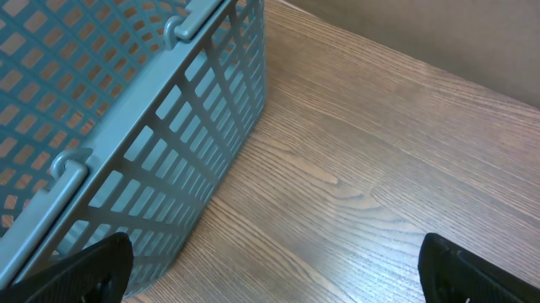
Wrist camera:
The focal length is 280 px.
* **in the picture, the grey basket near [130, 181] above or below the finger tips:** above
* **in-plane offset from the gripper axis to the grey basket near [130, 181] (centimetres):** 10.2 to the left and 3.5 down
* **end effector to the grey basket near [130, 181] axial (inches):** 3.9
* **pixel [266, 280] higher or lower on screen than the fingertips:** lower
